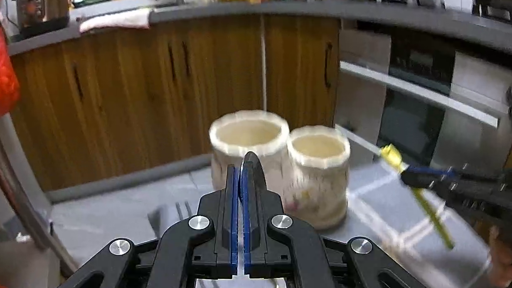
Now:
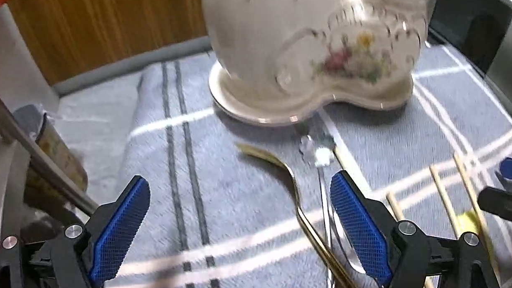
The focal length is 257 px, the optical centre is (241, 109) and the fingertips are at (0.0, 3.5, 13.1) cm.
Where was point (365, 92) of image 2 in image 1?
[312, 218]
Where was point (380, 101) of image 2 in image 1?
[324, 221]
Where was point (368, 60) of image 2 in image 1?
[310, 204]
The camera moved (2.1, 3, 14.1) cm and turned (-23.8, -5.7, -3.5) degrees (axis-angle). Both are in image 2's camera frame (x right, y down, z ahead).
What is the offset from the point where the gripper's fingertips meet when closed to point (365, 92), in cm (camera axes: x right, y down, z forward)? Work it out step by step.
Same point in image 1: (312, 218)
Lens distortion: too large to triangulate
Depth by eye ≈ 18.8 cm
Right of the camera ≈ 9.9 cm
Down from the camera ≈ -1.4 cm
Offset = (right, down, depth) - fingertips = (9.9, -1.4, 18.8) - (0.0, 3.5, 13.1) = (9.9, -4.9, 5.7) cm
Between the fingers? no
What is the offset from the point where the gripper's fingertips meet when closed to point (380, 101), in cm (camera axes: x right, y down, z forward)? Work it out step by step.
Same point in image 1: (324, 221)
Lens distortion: too large to triangulate
Depth by eye ≈ 18.8 cm
Right of the camera ≈ 11.4 cm
Down from the camera ≈ -0.6 cm
Offset = (right, down, depth) - fingertips = (11.4, -0.6, 18.8) - (0.0, 3.5, 13.1) = (11.4, -4.1, 5.7) cm
Between the fingers? no
